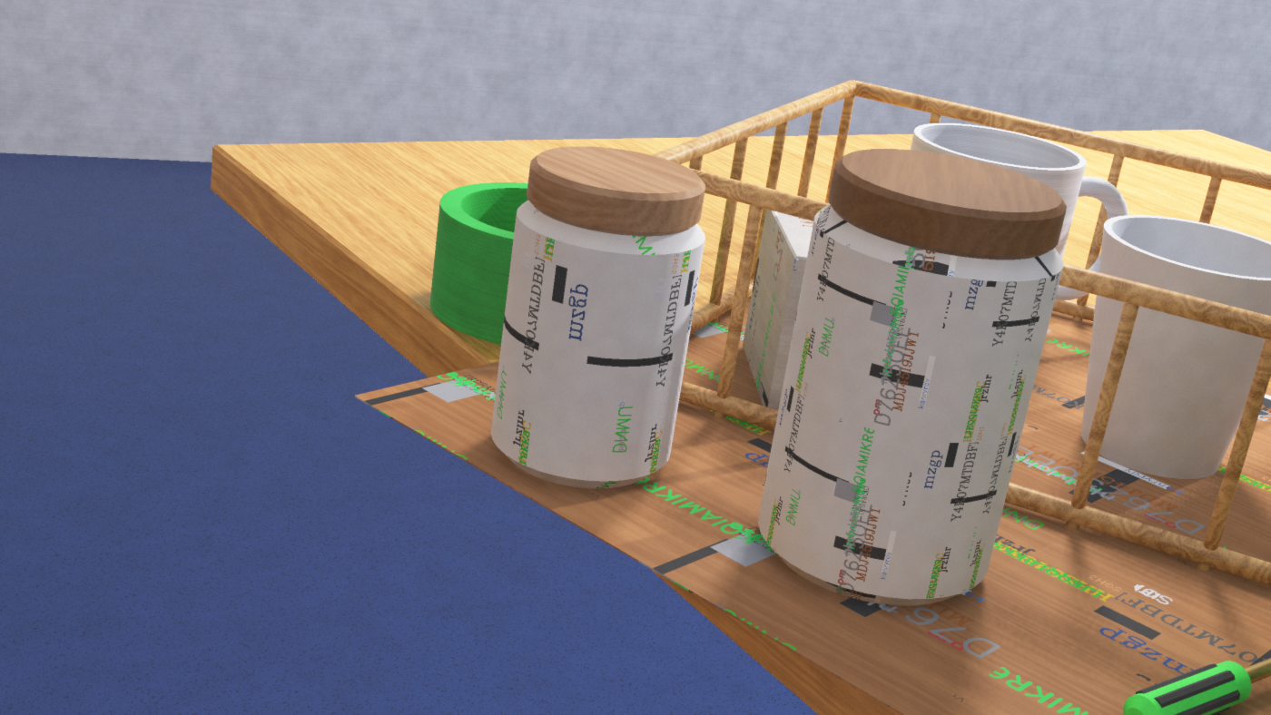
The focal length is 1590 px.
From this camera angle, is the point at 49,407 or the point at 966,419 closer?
the point at 966,419

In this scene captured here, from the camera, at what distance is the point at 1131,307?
1.839 ft

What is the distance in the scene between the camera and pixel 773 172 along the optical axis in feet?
2.537

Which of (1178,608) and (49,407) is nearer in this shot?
(1178,608)

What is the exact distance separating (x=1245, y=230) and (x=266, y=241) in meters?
2.686

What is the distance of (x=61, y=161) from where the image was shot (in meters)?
3.812

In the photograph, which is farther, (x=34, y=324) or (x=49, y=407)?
(x=34, y=324)

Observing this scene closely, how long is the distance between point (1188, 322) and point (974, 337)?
181 millimetres

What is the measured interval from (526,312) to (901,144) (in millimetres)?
691

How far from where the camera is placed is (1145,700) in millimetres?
459

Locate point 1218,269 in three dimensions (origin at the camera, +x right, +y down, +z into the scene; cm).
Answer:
(25.0, -3.8, 68.0)

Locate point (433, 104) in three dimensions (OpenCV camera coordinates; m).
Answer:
(-0.523, -0.655, 4.113)

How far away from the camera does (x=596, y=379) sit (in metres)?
0.545

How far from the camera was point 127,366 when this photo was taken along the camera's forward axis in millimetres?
2748

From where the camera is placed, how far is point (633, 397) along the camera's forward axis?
1.809ft

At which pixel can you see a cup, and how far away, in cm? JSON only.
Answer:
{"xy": [1176, 356], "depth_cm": 62.7}

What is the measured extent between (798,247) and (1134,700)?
243mm

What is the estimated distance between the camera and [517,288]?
0.552 m
